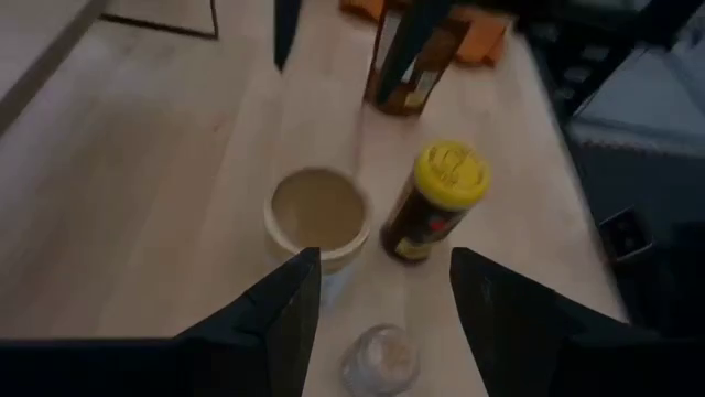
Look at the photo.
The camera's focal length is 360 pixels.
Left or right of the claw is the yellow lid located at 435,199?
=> right
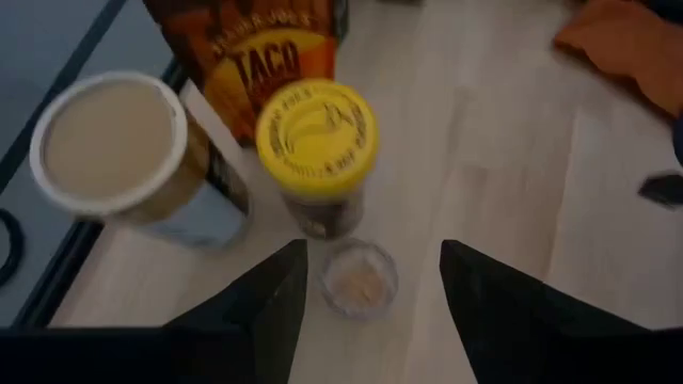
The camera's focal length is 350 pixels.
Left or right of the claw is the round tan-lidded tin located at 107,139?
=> left
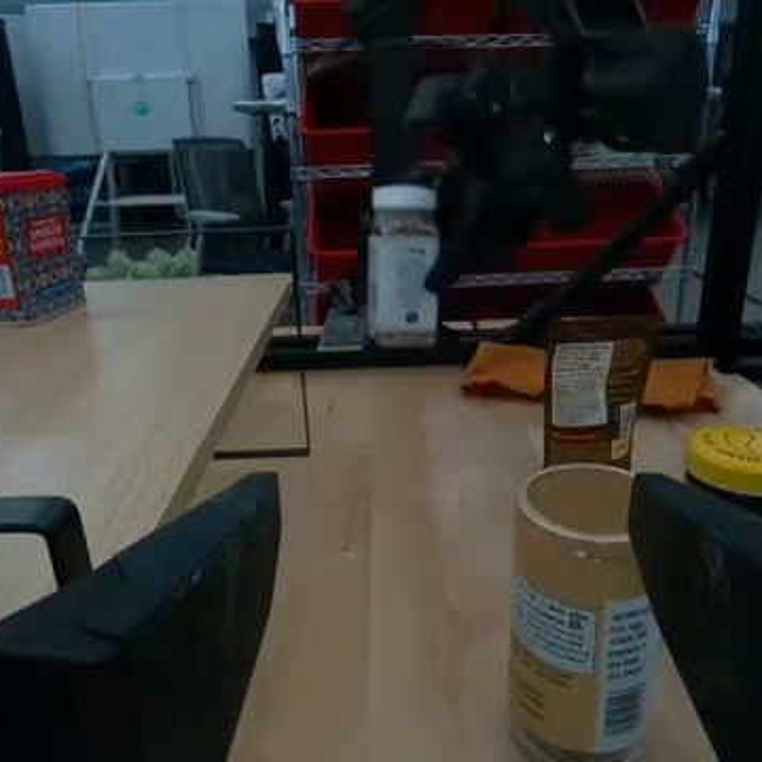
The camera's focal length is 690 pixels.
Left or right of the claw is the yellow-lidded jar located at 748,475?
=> right
